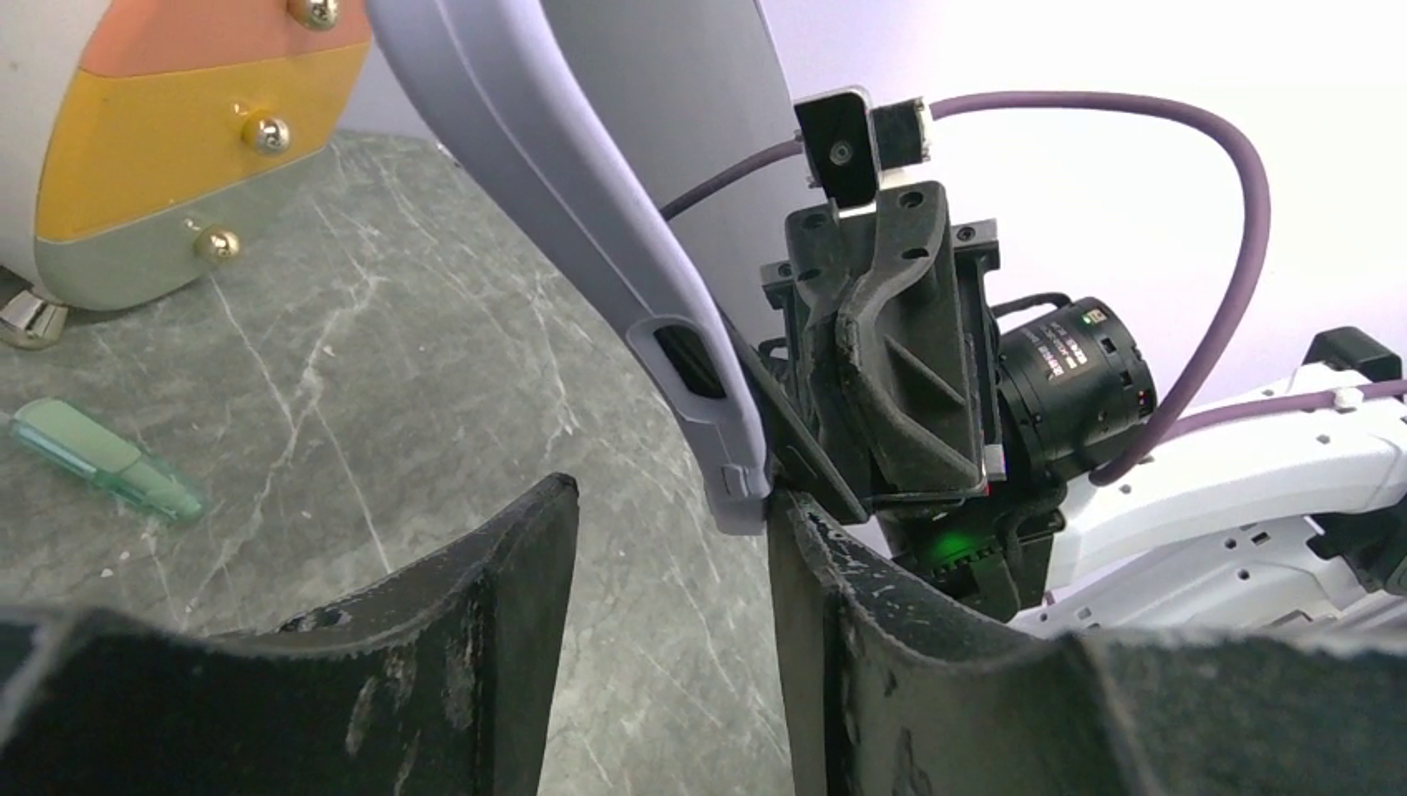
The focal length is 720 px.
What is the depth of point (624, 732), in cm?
43.3
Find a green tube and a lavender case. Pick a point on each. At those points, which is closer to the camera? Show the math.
Green tube: pixel (103, 461), depth ~ 33.1 cm
Lavender case: pixel (548, 183), depth ~ 5.7 cm
Depths: 5.7 < 33.1
Closer: lavender case
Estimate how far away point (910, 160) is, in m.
0.269
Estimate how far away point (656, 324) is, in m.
0.076
